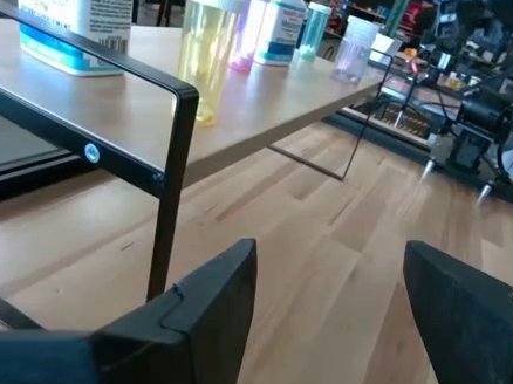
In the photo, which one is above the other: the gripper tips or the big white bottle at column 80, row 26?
The big white bottle at column 80, row 26

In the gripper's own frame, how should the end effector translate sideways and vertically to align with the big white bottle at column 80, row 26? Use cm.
Left: 11.8 centimeters and up: 6.9 centimeters

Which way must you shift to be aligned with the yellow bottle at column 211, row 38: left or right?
Left

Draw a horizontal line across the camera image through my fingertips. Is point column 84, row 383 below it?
Yes

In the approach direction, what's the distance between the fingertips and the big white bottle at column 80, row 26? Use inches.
3.9 inches

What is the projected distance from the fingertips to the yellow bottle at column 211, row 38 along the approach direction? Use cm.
8.0 centimeters

